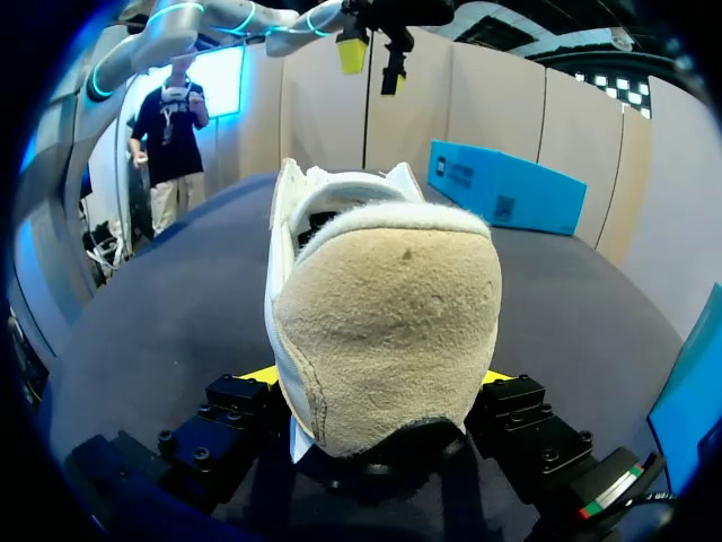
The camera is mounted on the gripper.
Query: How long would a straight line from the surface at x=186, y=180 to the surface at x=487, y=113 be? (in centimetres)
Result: 210.3cm
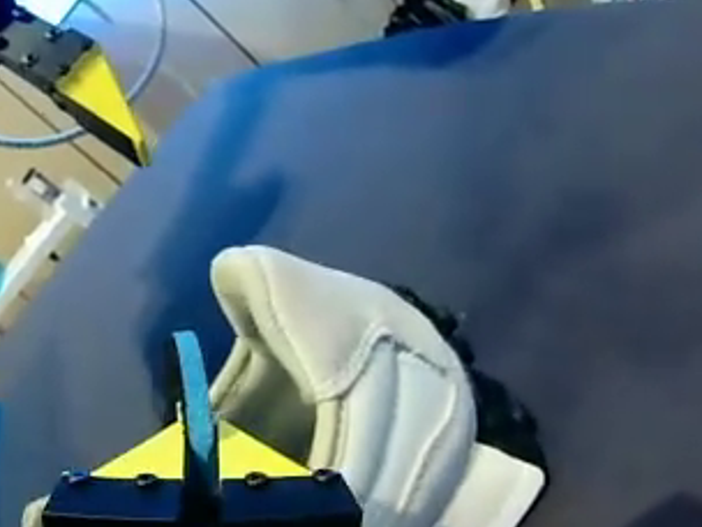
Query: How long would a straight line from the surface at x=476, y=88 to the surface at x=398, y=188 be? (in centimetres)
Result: 9.5cm
